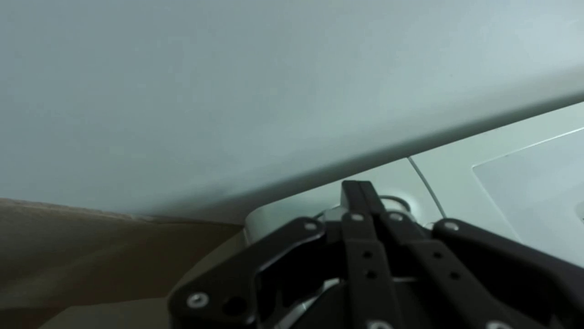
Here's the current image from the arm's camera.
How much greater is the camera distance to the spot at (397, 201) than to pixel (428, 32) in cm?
3.9 centimetres
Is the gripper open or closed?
The gripper appears to be closed, as its fingers are together.
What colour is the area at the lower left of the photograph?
The area at the lower left is brown.
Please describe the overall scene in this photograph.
A dark mechanical gripper with visible screws reaches in from the bottom of the frame towards a pale, smooth object with a rounded corner and a visible seam. A large, plain, pale surface fills the upper part of the view. A brownish area with a visible edge lies at the lower left.
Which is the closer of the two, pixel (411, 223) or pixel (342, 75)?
Pixel (411, 223)
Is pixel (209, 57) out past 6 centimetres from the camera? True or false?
True
